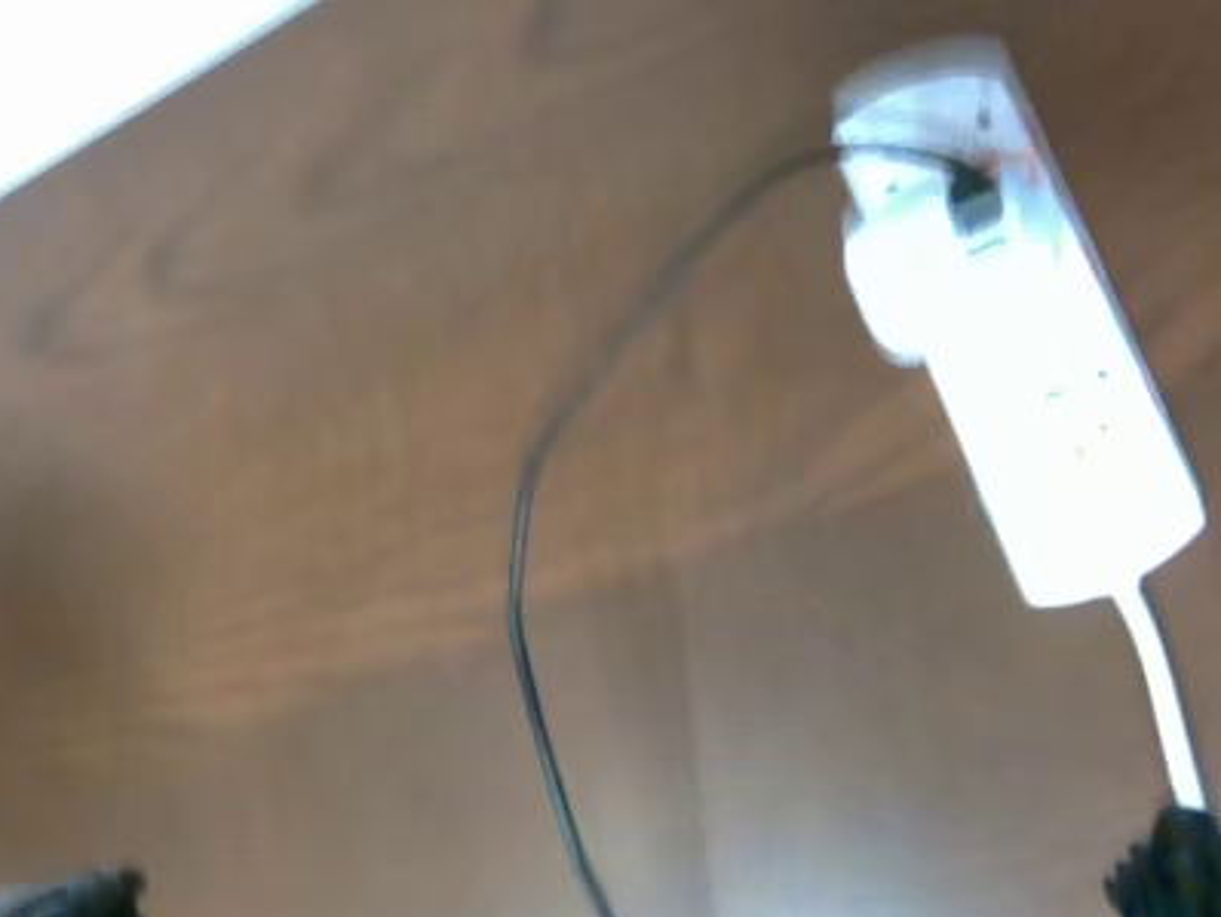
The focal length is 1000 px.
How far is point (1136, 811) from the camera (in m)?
0.356
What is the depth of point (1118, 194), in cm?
37.4
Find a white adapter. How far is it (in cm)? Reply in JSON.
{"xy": [980, 277], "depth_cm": 33.5}
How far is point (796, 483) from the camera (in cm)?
40.7
